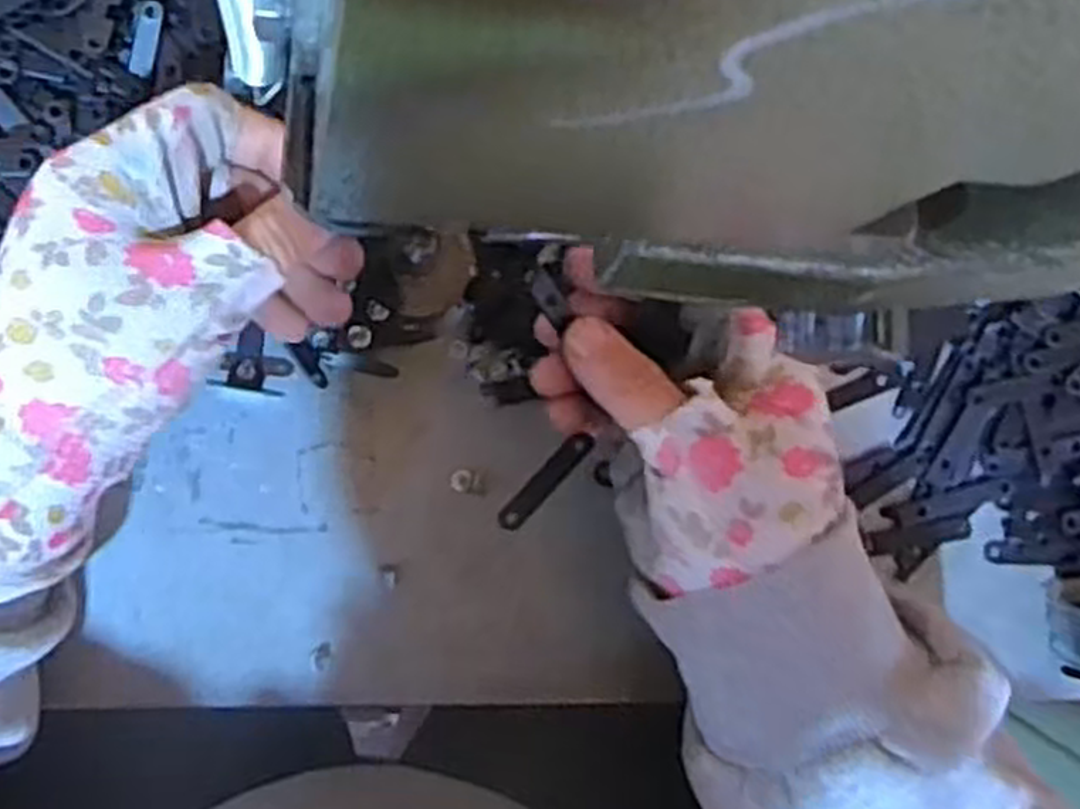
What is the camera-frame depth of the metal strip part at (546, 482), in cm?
40.1
